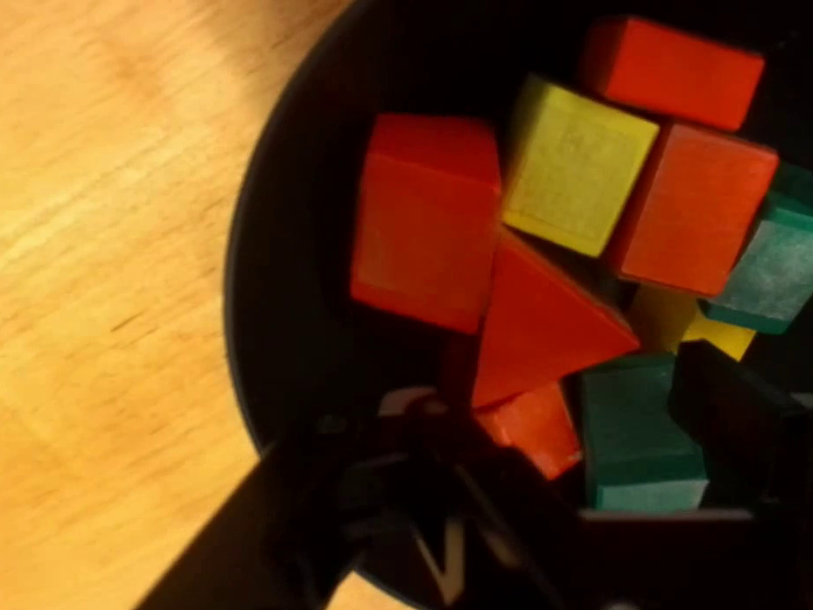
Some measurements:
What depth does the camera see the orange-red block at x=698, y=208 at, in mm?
143 millimetres
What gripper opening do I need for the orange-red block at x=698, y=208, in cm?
2.8 centimetres
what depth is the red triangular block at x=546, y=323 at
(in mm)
151 millimetres
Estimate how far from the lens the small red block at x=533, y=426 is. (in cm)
16.5 centimetres
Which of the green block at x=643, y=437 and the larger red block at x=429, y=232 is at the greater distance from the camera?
the green block
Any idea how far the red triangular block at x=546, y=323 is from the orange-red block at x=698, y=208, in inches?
1.7 inches
